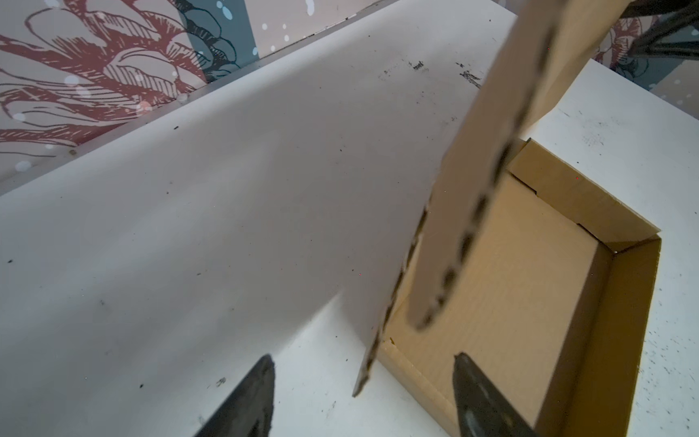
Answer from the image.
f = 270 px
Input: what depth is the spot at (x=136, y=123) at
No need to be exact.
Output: around 13 in
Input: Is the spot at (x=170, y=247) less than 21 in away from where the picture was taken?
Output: yes
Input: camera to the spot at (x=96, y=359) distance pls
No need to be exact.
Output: around 8 in
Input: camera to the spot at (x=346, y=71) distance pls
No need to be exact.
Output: around 16 in
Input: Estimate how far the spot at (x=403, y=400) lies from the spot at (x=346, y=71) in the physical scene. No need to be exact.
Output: around 16 in
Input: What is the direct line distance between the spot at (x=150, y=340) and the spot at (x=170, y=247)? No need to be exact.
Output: around 3 in
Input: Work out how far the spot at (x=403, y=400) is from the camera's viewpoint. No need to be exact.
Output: around 9 in
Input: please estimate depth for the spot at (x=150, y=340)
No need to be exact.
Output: around 9 in
